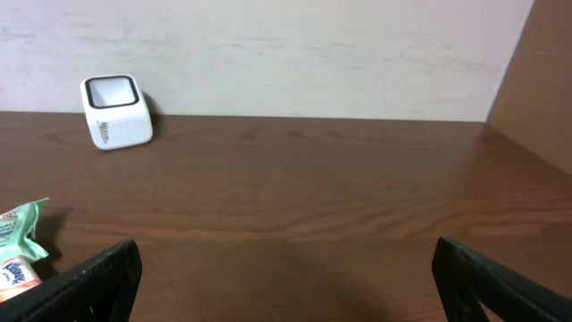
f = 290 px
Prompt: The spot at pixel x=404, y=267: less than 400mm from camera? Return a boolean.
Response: true

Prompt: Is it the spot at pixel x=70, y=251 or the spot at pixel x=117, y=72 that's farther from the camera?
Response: the spot at pixel x=117, y=72

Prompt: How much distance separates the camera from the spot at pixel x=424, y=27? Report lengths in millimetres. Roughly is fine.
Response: 550mm

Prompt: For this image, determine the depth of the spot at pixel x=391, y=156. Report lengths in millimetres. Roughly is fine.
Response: 499mm

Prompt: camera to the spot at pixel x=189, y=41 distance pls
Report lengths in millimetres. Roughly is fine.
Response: 523mm

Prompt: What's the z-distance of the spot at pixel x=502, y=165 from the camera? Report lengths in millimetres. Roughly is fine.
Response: 497mm

